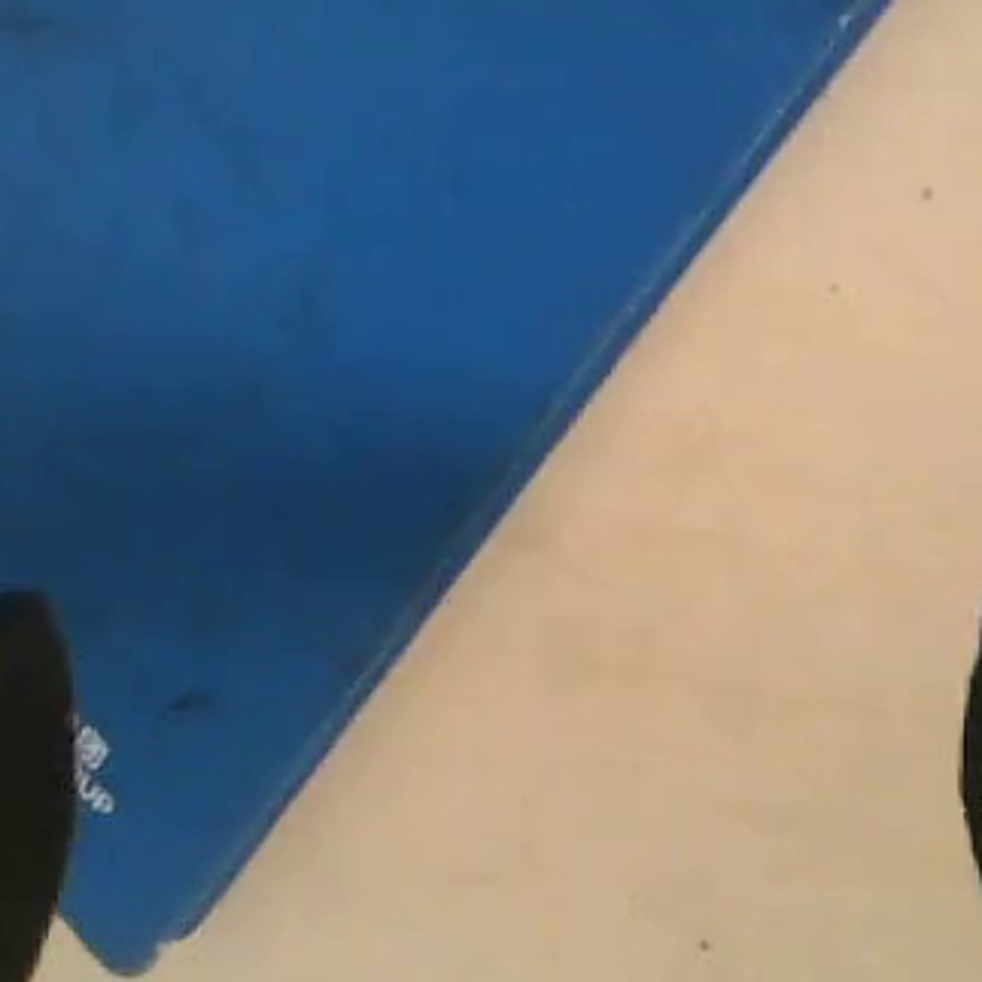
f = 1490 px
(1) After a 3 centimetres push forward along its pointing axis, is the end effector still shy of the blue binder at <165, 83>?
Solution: Yes
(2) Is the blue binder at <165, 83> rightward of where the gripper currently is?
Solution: No
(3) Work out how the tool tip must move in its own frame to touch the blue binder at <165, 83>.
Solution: Left: 4.1 centimetres; up: 3.2 centimetres; forward: 7.8 centimetres
